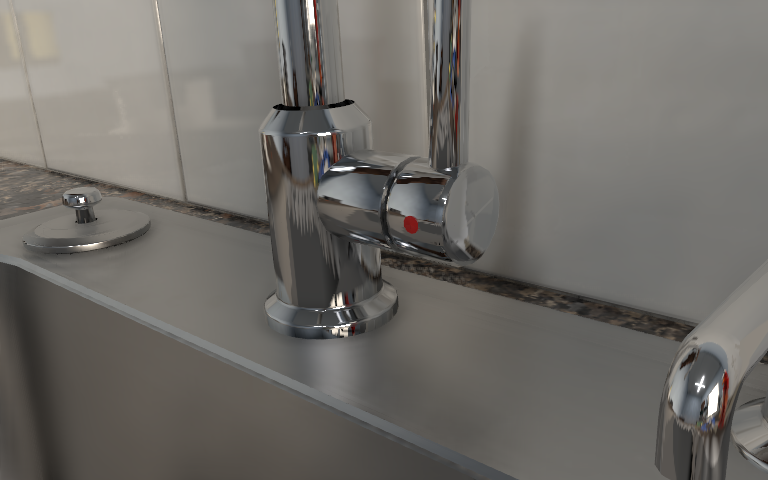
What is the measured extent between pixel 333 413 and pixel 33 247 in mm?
235

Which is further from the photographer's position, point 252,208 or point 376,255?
point 252,208

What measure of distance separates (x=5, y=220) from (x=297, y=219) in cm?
27.2

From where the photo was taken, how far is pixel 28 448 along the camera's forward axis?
1.322 feet

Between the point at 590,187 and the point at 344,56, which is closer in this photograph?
the point at 590,187

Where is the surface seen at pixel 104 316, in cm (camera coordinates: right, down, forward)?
(-12.3, 3.4, 31.2)

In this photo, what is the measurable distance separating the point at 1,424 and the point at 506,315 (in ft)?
0.999

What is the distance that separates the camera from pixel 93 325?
1.055 feet

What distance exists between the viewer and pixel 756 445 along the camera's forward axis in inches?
7.15

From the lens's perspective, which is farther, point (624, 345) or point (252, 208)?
point (252, 208)

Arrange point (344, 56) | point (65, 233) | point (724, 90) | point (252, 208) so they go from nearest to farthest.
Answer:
1. point (724, 90)
2. point (344, 56)
3. point (65, 233)
4. point (252, 208)

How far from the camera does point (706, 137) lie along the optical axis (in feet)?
0.773

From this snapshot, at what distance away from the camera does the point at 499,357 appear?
24.0 cm

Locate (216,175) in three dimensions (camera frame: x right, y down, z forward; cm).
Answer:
(-10.2, -3.9, 43.0)

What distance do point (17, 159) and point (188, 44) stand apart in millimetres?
304

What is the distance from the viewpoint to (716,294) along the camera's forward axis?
24.8 centimetres

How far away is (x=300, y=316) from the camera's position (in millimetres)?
263

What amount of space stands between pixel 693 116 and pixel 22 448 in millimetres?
387

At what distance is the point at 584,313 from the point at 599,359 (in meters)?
0.041

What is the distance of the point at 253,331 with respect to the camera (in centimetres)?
27.0

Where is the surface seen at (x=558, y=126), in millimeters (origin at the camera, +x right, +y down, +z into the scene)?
(67, -43, 270)

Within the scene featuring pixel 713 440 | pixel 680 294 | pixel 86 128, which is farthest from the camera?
pixel 86 128

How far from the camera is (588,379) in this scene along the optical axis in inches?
8.79
